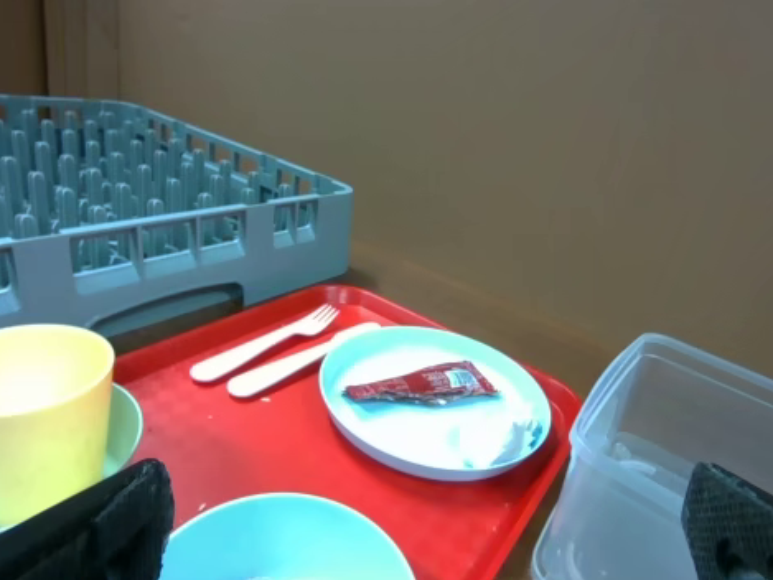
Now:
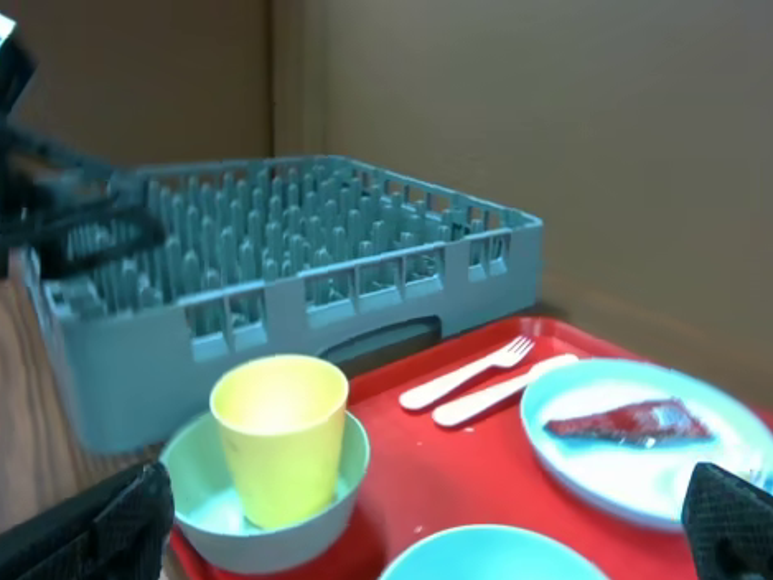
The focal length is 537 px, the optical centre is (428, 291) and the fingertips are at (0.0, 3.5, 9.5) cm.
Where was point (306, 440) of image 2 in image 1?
[56, 420]
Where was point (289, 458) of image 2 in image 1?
[33, 442]
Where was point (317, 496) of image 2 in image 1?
[77, 482]
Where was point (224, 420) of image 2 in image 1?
out of view
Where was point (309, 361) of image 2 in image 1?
[65, 331]
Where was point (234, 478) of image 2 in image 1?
out of view
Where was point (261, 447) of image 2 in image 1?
out of view
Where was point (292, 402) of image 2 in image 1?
[40, 379]
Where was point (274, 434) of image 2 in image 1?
[9, 415]
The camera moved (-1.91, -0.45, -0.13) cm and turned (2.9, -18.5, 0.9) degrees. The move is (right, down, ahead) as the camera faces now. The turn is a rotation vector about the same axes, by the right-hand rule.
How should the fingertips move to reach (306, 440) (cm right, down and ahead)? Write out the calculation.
Match in image 1: (56, 420)
Lens distortion: small, but the point shifts too little to triangulate reliably
Estimated depth ≈ 27.3 cm
Right of the camera = (x − centre x) × depth / focal length = (306 − 428) × 27.3 / 537 = -6.2 cm
Down from the camera = (y − centre y) × depth / focal length = (440 − 291) × 27.3 / 537 = 7.6 cm
From the fingertips = (right, down, depth) − fingertips = (-6.2, 7.6, 27.3) − (0.0, 3.5, 9.5) = (-6.2, 4.1, 17.8) cm
Between the fingers? no
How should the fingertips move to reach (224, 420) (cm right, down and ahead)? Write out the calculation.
Match in image 1: out of view, so can't triangulate
Estimated depth ≈ 26.9 cm
Right of the camera = (x − centre x) × depth / focal length = (224 − 428) × 26.9 / 537 = -10.2 cm
Down from the camera = (y − centre y) × depth / focal length = (420 − 291) × 26.9 / 537 = 6.5 cm
From the fingertips = (right, down, depth) − fingertips = (-10.2, 6.5, 26.9) − (0.0, 3.5, 9.5) = (-10.2, 3.0, 17.4) cm
Between the fingers? no
